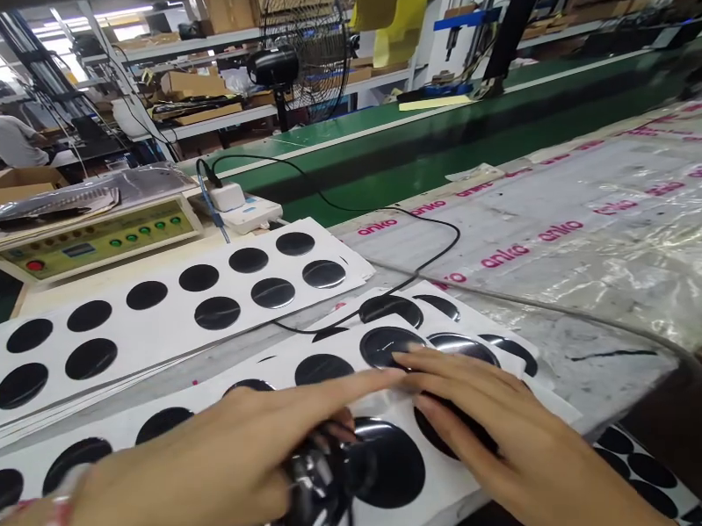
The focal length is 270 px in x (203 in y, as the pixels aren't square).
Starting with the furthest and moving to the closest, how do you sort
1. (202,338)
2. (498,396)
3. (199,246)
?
1. (199,246)
2. (202,338)
3. (498,396)

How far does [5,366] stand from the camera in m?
0.191

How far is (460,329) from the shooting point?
294 millimetres

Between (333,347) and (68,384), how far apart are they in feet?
0.829

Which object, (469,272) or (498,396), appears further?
(469,272)

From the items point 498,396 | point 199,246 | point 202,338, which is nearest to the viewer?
point 498,396

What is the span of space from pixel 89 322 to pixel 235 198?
0.953ft

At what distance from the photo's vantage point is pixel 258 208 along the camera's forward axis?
404 millimetres

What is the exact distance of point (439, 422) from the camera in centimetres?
20.0

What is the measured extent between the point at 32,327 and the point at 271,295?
28.7 cm

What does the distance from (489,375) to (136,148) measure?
2326 millimetres

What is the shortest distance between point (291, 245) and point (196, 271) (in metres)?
0.128

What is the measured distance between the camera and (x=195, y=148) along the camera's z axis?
1809mm

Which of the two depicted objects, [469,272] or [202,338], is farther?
[469,272]

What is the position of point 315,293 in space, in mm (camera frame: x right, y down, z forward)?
(-41, 45, 310)

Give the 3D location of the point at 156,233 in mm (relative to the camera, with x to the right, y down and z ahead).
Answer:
(-276, -56, 332)

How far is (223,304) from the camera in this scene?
10.94 inches

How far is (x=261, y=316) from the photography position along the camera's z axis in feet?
0.920

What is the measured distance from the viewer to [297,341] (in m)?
0.263

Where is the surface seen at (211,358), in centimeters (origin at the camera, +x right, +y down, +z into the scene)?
(-13.7, 12.7, 24.9)

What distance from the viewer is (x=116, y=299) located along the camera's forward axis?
258 mm

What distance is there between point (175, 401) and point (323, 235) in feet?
0.926
